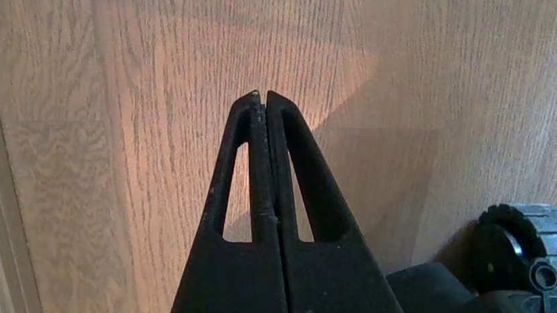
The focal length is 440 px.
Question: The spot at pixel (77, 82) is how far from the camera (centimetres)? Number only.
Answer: 45.0

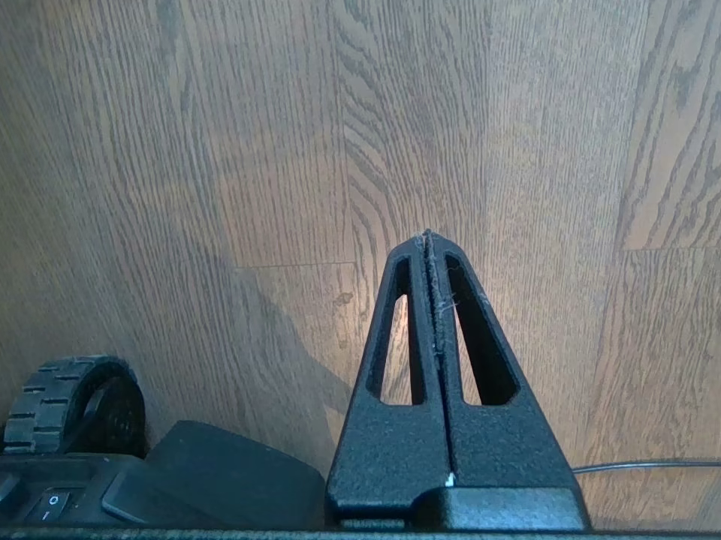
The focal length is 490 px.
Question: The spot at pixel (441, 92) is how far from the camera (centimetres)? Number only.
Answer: 40.8

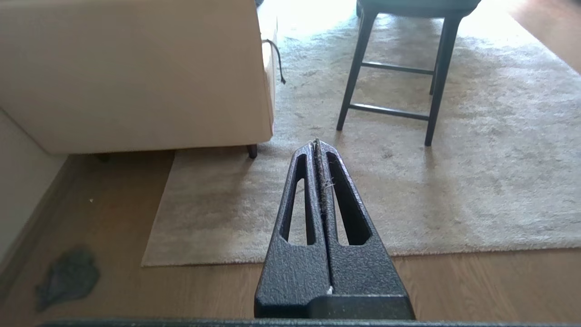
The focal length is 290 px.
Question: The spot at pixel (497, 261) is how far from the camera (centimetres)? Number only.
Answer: 90.2

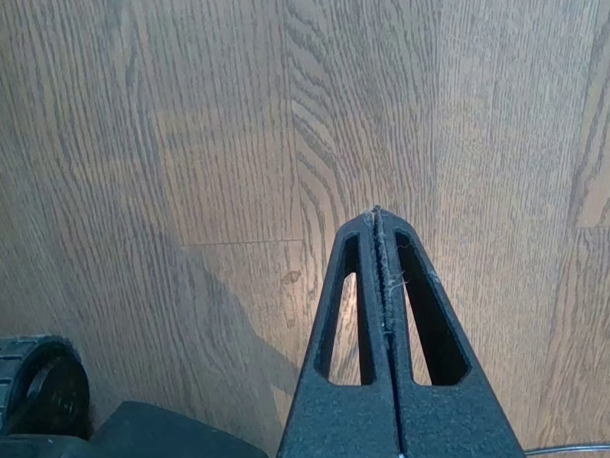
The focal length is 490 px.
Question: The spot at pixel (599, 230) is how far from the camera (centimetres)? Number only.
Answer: 44.6

